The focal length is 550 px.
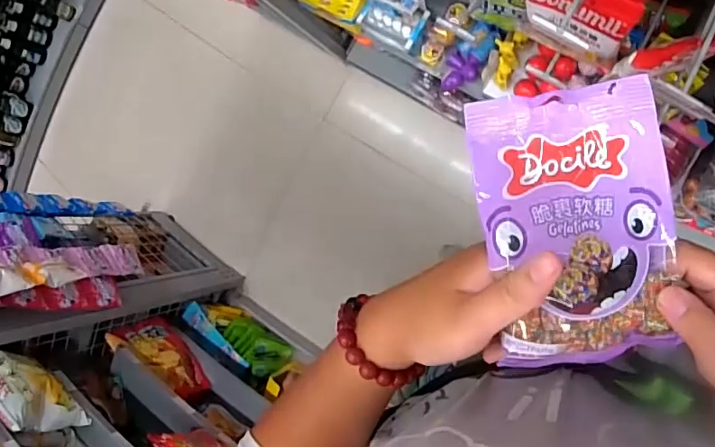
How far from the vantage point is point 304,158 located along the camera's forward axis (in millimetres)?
1801

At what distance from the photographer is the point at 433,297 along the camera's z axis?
31.2 cm

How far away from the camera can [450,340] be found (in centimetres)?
30.3

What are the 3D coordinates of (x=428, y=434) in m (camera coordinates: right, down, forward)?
(0.036, 0.135, 0.335)

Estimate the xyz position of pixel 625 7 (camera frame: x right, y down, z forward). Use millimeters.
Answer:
(264, -218, 479)

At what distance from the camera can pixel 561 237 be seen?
0.285 m

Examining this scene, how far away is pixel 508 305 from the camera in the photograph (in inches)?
10.97

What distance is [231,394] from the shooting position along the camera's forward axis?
1.416m

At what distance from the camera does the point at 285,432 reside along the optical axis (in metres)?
0.395

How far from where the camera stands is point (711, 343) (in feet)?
0.838

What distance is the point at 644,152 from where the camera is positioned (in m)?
0.277

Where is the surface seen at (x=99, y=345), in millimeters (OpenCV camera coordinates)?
(-679, 325, 1283)
